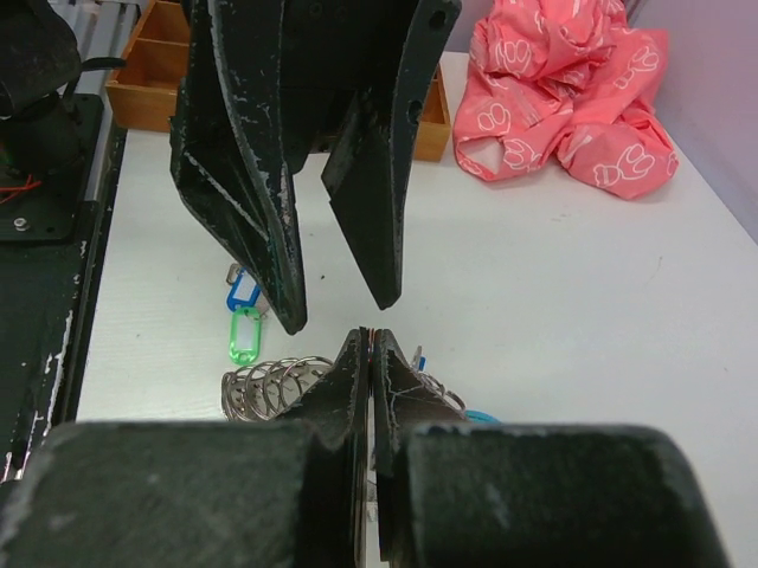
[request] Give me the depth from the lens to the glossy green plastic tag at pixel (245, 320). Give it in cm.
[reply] approx. 36.7 centimetres
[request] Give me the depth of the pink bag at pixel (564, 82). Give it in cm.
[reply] approx. 59.5 centimetres
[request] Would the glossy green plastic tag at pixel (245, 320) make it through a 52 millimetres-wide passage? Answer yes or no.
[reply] yes
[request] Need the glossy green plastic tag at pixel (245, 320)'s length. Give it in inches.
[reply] approx. 1.9 inches
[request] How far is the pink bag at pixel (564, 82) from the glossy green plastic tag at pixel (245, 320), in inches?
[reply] approx. 19.9 inches
